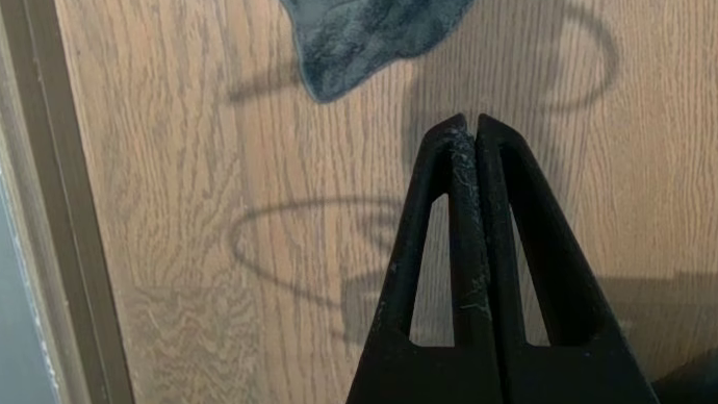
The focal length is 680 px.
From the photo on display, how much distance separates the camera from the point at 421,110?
48.5 centimetres

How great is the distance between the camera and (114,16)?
0.475m

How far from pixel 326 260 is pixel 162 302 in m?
0.146

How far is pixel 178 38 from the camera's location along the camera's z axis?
47.9 centimetres

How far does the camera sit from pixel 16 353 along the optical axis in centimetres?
49.1

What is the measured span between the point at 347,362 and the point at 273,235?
0.135 metres

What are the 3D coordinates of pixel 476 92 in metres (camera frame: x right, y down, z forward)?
(0.084, -0.078, 0.475)

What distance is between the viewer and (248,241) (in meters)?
0.549

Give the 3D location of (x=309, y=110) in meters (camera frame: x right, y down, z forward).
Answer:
(-0.035, -0.066, 0.495)

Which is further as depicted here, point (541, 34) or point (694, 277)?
point (694, 277)

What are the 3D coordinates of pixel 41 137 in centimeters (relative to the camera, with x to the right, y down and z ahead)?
(-21.1, -4.3, 46.9)

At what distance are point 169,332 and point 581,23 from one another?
0.418 metres

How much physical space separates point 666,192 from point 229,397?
41.3cm

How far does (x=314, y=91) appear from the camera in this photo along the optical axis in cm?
47.6

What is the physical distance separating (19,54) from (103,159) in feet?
0.353

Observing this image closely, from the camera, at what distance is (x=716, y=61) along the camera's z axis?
447 mm

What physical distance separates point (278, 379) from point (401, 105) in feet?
0.906

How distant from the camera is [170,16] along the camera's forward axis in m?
0.472

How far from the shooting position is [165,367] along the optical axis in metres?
0.615

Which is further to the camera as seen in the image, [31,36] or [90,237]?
[90,237]
